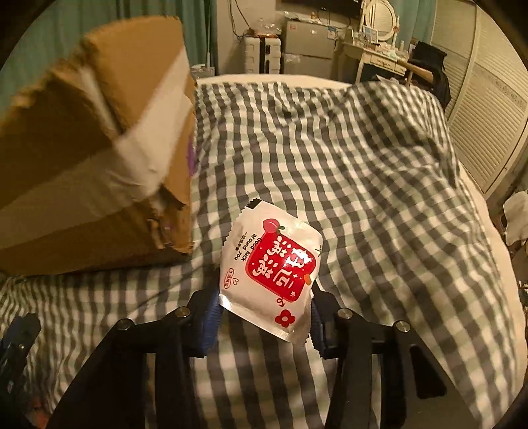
If this photo were rotated 360 degrees, which side would the brown cardboard box near (99, 165) be on, left or right?
left
Of left or right, which half of the picture contains the part of the brown cardboard box near (99, 165)?
left
